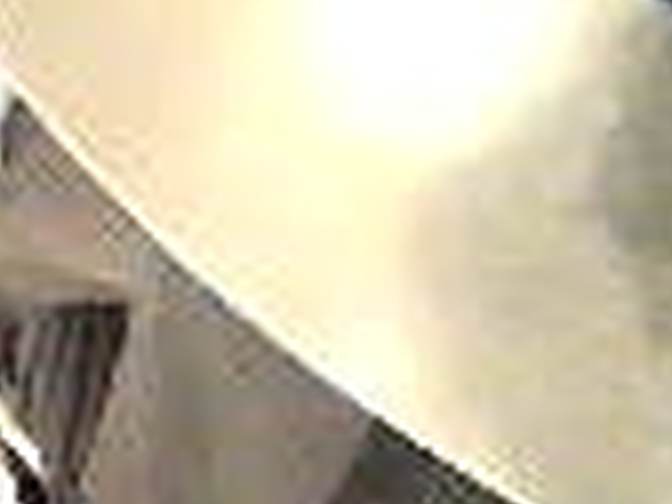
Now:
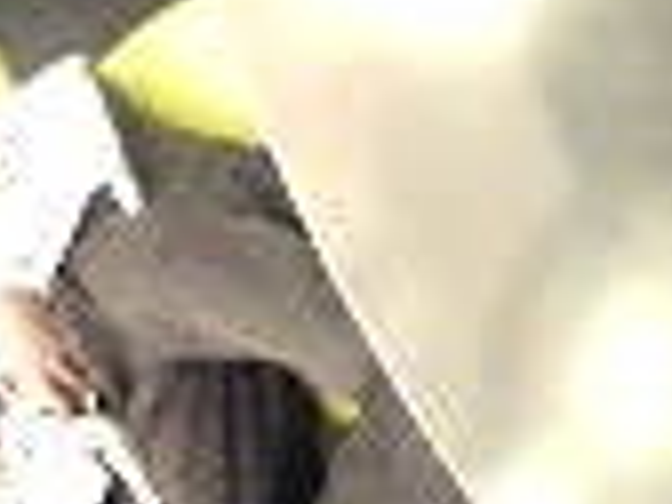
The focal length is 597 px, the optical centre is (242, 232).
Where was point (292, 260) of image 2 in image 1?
hidden
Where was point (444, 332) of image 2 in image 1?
out of view
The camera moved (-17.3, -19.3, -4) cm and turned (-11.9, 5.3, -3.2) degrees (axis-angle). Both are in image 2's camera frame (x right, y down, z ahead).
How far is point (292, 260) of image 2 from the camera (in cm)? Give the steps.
Same point in image 1: hidden, so can't triangulate
Depth ~ 42.9 cm
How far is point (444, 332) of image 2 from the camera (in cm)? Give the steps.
Same point in image 1: out of view, so can't triangulate
Depth ~ 17.4 cm
